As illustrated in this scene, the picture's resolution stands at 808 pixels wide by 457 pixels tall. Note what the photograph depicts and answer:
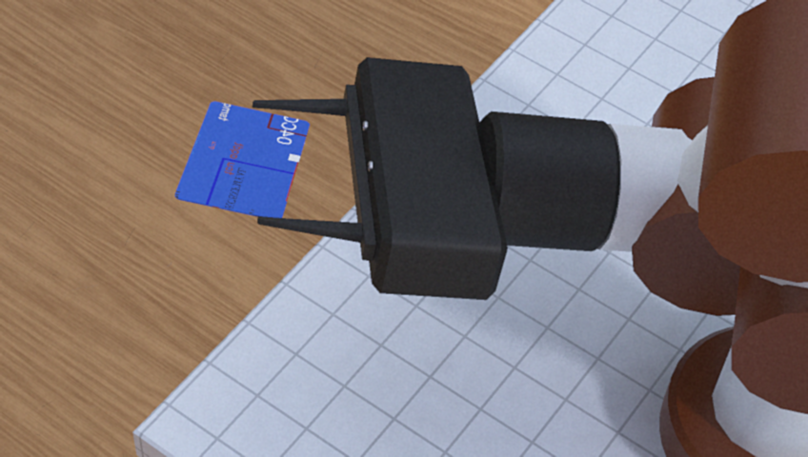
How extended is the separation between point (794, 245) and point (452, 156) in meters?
0.191

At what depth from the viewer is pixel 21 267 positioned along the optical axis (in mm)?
1935

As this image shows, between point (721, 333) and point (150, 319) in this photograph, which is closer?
point (721, 333)

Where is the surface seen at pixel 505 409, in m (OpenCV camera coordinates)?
(0.059, 0.105, 0.913)

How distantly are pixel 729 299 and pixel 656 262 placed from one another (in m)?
0.047

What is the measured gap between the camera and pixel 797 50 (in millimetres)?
686

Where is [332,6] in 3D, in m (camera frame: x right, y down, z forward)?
(-0.102, -0.315, 2.235)

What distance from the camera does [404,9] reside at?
2.239m

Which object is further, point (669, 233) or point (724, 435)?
point (724, 435)

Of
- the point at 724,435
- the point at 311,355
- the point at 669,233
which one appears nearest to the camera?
the point at 669,233

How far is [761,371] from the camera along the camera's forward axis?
77.5cm

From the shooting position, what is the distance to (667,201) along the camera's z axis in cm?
81.5

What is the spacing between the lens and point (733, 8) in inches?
44.26

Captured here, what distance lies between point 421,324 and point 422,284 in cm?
17.8

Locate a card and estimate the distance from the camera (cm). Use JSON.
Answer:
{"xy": [243, 161], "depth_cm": 80.6}

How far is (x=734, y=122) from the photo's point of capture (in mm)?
681

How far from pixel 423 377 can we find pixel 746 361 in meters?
0.219

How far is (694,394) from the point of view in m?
0.885
